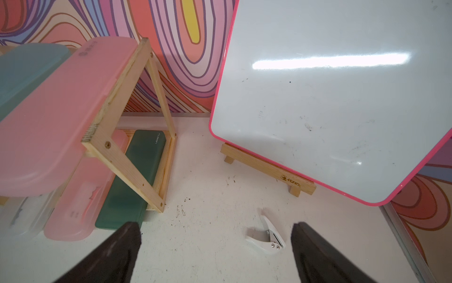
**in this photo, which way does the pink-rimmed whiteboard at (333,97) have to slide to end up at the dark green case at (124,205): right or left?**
left

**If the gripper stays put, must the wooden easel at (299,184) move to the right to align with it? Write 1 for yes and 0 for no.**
0

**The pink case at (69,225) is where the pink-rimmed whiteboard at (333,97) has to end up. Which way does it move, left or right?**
left

